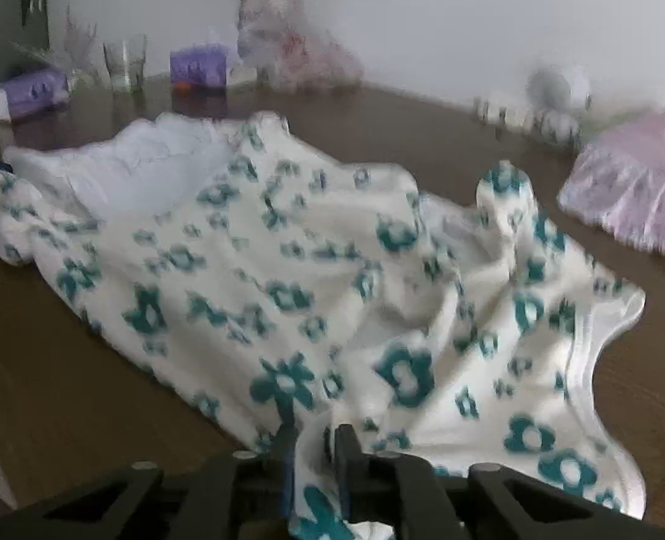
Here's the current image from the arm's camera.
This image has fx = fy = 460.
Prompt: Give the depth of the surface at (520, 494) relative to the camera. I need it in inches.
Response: 2.9in

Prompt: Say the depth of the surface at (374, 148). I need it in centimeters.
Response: 48.7cm

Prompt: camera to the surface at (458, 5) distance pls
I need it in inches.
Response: 26.6in

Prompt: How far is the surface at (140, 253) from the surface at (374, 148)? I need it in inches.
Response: 12.1in

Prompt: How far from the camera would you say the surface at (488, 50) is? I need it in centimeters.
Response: 67.7cm

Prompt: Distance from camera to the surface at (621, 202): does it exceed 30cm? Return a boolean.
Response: true

